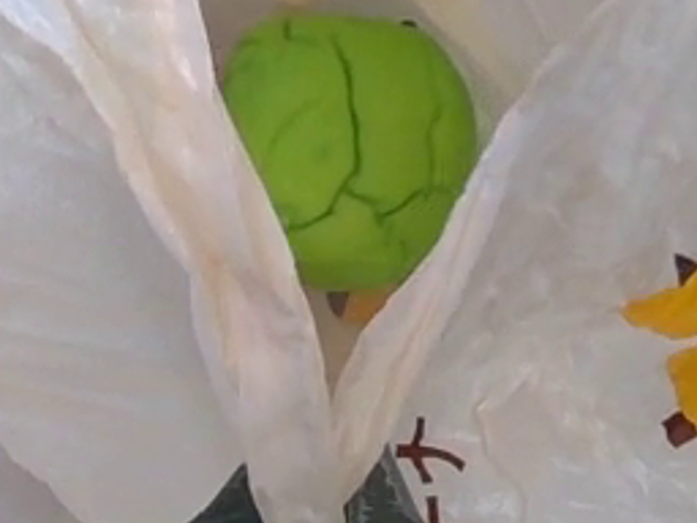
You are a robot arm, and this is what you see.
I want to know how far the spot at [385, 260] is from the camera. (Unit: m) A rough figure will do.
0.26 meters.

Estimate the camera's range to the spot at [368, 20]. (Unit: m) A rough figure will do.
0.26 meters.

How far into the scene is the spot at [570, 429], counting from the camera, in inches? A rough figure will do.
7 inches.

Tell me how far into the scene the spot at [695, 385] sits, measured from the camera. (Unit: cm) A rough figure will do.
19 centimeters.

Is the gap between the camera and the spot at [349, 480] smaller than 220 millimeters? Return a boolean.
True

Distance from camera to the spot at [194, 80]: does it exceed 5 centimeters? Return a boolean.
True

